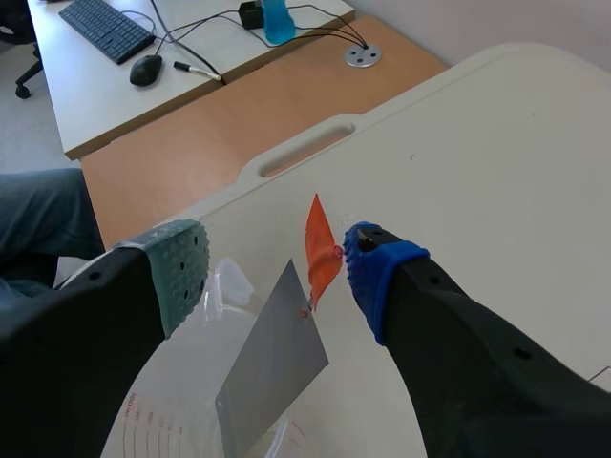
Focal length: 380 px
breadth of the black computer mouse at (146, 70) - 0.059 m
